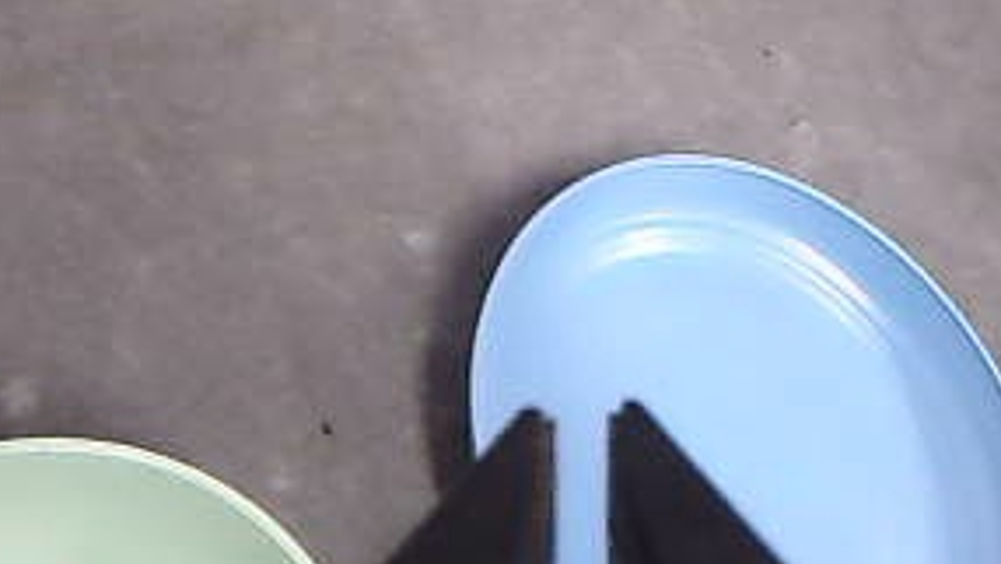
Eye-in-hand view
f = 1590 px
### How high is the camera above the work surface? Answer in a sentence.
The lens's height over the work surface is 15.2 inches.

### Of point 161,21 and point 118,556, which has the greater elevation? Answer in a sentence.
Of point 161,21 and point 118,556, point 118,556 is higher.

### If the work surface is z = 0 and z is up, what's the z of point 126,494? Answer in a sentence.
Relative to the work surface, the height of point 126,494 is 1.7 inches.

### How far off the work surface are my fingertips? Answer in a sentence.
To bring its tips level with the work surface, the hand must descend 11.2 inches.

